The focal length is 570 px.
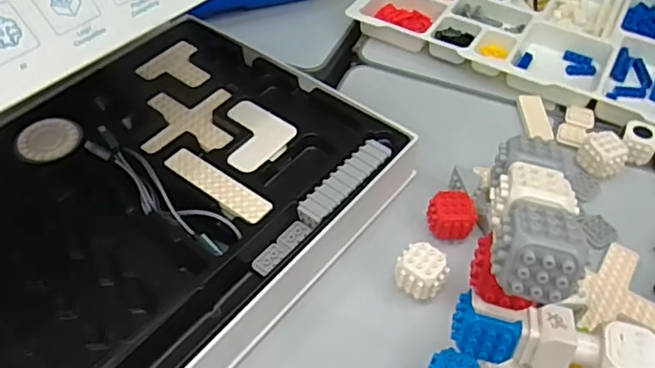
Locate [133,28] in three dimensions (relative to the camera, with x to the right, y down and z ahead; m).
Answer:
(-0.112, -0.089, 0.330)

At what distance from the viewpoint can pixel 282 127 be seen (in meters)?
0.510

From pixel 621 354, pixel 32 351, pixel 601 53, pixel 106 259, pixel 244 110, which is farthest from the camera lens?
pixel 601 53

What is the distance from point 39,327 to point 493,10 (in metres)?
0.601

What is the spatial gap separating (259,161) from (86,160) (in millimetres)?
148

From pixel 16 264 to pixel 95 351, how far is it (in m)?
0.101

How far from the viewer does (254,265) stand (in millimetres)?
439

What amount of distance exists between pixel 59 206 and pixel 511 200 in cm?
36.5

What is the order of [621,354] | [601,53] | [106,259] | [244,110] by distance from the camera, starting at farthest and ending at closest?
[601,53] > [244,110] > [106,259] > [621,354]

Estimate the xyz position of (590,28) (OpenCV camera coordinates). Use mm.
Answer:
(309, -182, 672)

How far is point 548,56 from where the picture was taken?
667 millimetres

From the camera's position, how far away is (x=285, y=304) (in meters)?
0.443

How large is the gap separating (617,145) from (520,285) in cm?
34.1

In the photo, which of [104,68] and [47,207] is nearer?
[47,207]

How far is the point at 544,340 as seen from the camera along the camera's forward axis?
309 mm

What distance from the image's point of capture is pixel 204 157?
48.8 cm

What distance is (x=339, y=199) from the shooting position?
0.455 meters

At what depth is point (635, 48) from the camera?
68.5 cm

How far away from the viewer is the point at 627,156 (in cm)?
54.9

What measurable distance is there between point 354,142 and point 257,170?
0.089 meters

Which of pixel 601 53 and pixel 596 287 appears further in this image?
pixel 601 53

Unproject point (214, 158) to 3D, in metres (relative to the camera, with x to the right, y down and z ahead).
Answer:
(-0.096, -0.021, 0.486)

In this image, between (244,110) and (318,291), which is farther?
(244,110)
